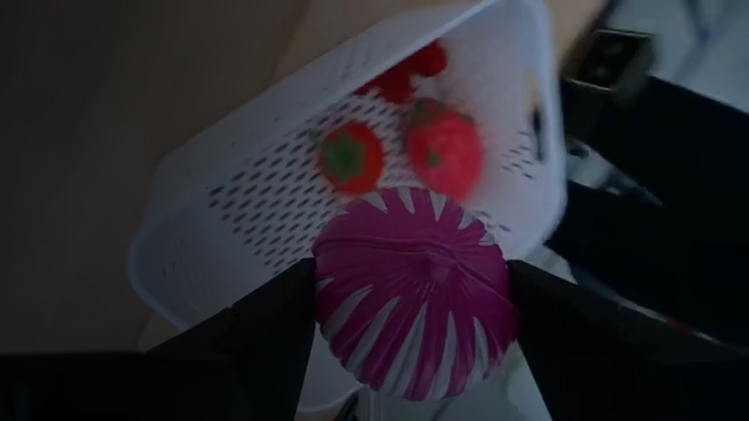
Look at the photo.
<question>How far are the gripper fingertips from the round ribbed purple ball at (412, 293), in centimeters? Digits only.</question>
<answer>2.2</answer>
